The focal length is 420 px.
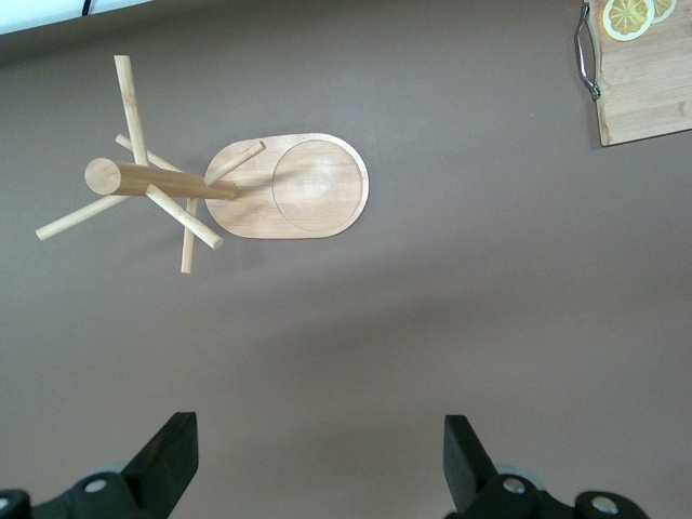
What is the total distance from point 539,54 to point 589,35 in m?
0.063

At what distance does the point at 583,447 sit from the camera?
60.9cm

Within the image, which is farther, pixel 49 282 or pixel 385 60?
pixel 49 282

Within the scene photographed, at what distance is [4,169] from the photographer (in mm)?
565

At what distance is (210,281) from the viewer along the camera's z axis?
583 millimetres

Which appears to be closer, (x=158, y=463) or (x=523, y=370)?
(x=158, y=463)

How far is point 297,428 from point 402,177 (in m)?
0.388

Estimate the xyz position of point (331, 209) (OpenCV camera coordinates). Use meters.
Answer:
(-0.024, -0.073, 0.559)

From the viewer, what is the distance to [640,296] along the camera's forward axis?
0.578 meters

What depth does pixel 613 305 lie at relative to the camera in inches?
22.85

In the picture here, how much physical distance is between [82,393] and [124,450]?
0.346ft

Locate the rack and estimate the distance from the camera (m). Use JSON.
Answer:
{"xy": [231, 189], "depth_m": 0.538}

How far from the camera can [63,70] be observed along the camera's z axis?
0.546 m

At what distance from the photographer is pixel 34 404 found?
0.611 m

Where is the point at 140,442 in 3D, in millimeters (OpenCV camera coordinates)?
(-311, 266, 618)

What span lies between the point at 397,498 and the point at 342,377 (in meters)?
0.209

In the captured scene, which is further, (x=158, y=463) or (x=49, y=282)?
(x=49, y=282)

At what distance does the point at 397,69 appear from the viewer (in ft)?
1.775
